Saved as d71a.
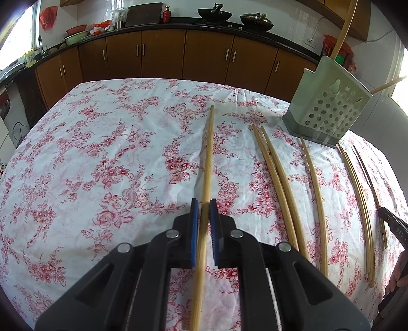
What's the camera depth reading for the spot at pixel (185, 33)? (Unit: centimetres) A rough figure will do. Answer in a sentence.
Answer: Its depth is about 89 cm.
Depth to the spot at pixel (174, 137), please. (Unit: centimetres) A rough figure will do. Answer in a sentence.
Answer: I'd estimate 18 cm.
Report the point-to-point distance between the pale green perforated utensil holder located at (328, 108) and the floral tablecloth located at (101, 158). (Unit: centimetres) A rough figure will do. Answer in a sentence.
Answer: It comes to 31 cm.
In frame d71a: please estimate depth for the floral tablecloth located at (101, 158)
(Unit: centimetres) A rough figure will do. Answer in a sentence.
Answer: The camera is 14 cm from the floral tablecloth located at (101, 158).
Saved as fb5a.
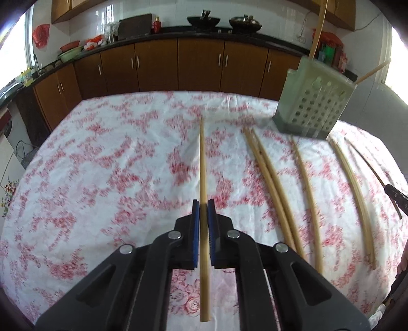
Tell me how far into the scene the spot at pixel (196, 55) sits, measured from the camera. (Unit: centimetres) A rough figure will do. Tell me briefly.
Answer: Approximately 104 cm.
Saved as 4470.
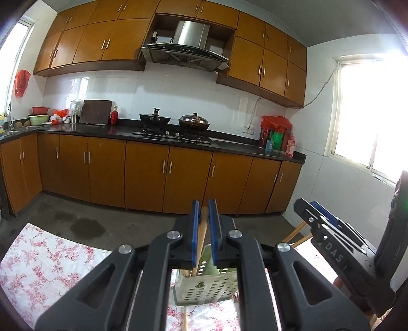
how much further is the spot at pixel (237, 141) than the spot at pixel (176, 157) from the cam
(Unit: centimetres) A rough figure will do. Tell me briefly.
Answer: Something like 65 cm.
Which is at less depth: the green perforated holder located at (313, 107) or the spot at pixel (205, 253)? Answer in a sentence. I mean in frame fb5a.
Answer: It's the spot at pixel (205, 253).
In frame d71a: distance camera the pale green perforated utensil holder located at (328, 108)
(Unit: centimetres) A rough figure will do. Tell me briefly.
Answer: Looks like 17 cm.
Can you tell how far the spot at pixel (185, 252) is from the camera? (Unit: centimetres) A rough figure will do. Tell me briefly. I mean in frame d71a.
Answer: Depth: 7 cm.
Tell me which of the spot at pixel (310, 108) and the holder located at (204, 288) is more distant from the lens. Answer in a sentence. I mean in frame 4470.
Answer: The spot at pixel (310, 108) is farther.
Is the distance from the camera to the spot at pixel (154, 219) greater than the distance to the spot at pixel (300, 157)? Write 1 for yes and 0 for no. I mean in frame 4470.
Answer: 0
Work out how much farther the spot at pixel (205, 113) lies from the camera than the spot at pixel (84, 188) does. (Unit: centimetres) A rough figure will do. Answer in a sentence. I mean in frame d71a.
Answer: I'd say 10 cm.
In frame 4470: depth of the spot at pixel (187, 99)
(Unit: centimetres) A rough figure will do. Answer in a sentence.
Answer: I'd estimate 169 cm.
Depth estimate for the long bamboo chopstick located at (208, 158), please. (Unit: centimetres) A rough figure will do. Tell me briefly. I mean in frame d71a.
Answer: Somewhere near 16 cm.
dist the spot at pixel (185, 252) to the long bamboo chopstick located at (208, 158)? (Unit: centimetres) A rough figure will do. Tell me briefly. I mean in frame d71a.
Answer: Approximately 10 cm.
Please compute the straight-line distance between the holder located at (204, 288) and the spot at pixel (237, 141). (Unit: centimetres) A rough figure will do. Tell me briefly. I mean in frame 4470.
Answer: roughly 188 cm
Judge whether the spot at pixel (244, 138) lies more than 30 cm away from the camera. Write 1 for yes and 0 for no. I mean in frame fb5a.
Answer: 0
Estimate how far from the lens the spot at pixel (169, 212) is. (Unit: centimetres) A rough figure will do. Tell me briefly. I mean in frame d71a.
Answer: Somewhere near 12 cm.
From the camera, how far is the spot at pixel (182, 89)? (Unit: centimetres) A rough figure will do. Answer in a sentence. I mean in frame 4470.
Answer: The camera is 164 cm from the spot at pixel (182, 89).
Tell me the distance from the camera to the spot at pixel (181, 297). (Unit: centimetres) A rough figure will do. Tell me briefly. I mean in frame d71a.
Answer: Around 8 cm.
